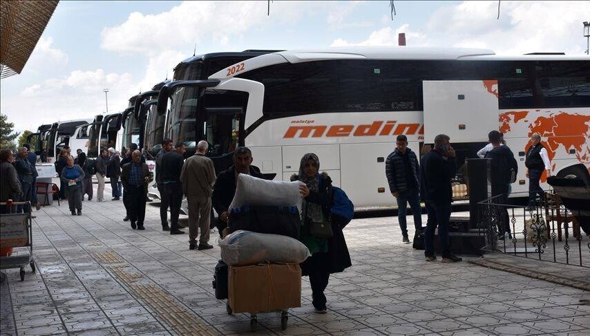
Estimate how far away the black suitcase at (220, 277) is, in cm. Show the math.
Endpoints: (220, 259), (220, 299)
Actual size: about 39.5 cm
Size in the image = 299 - 259 = 40 px
Focal length: about 770 px
Distance = focal length * actual size / size in the image = 770 * 39.5 / 40 = 760.4 cm
